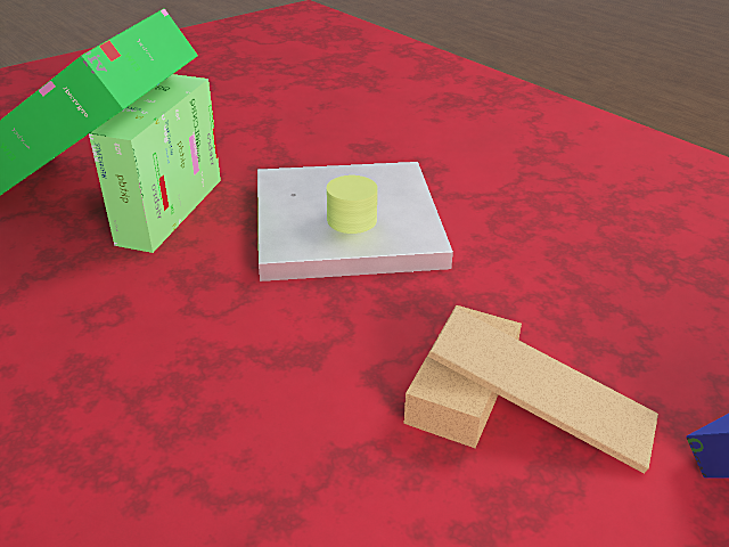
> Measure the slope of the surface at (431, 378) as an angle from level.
approx. 0 degrees
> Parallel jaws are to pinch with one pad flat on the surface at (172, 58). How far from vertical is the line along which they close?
approx. 55 degrees
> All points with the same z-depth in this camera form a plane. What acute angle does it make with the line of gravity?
approx. 36 degrees
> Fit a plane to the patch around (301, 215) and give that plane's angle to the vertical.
approx. 90 degrees
